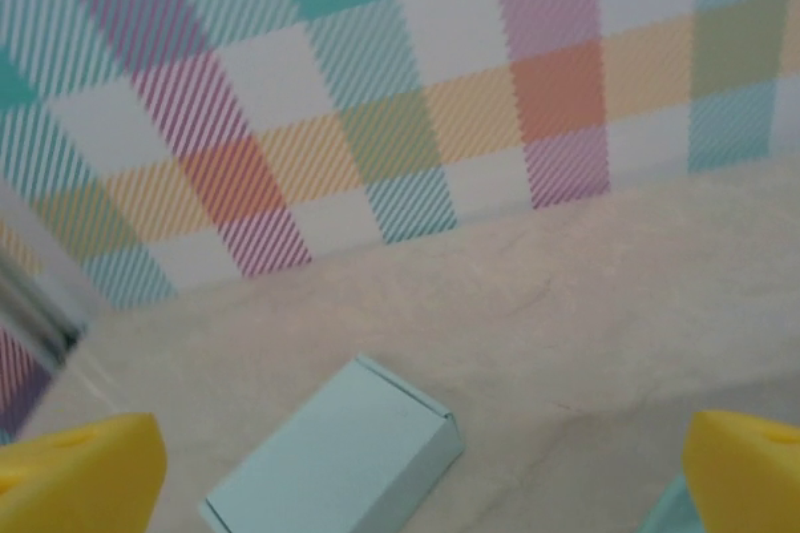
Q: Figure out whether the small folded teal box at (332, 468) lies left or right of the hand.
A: The answer is left.
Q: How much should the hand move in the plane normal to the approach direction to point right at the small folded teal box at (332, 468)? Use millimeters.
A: Move 57 mm left and 213 mm down.
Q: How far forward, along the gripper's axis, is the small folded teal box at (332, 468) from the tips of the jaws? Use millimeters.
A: 177 mm forward.
